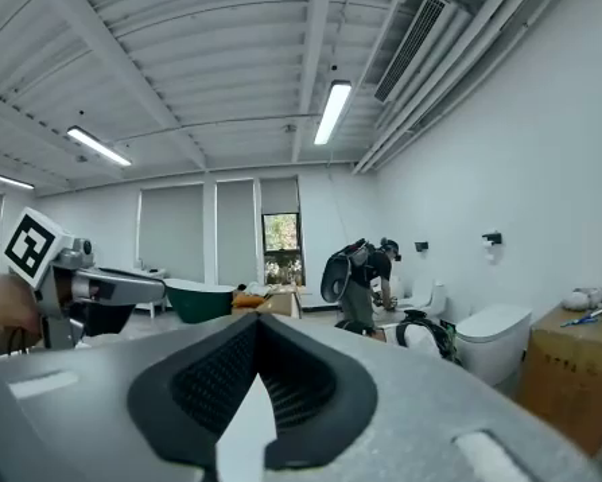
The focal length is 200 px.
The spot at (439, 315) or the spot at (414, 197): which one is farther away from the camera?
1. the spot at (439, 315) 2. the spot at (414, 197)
2.

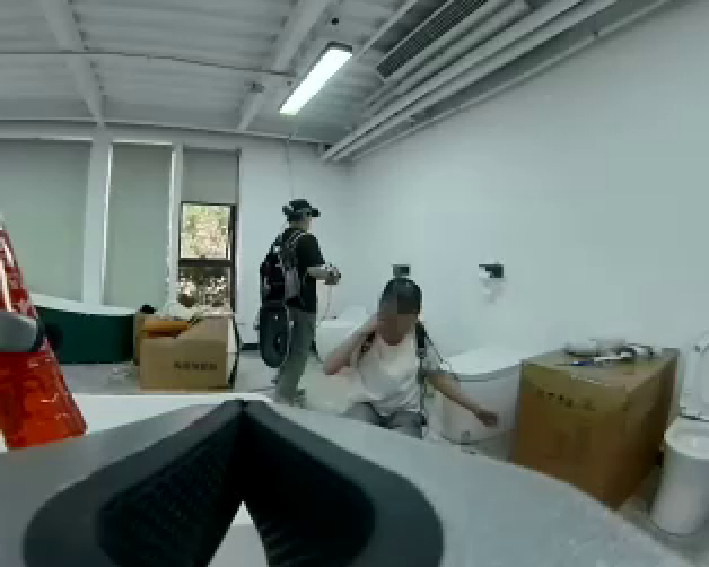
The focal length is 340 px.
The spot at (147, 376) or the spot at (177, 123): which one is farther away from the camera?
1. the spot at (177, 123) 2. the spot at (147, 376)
1.

